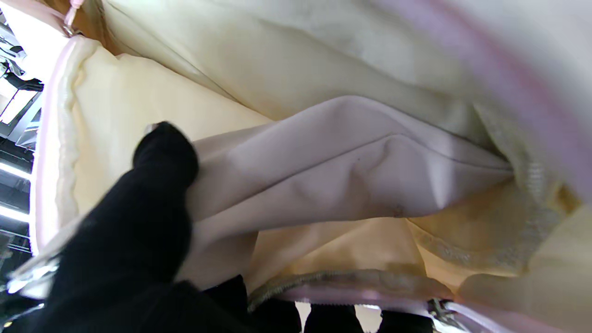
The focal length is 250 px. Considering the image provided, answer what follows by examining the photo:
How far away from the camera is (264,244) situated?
102mm

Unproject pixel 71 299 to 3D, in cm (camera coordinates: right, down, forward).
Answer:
(-4.1, 2.5, 4.8)

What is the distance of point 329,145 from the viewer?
0.094m

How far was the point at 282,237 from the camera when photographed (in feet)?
0.338

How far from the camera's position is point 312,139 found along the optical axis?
0.093m

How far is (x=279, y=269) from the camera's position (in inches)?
4.05

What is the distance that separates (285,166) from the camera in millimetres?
92

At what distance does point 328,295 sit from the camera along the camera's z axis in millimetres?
99

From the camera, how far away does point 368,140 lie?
9.6 centimetres

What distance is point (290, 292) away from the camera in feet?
0.324
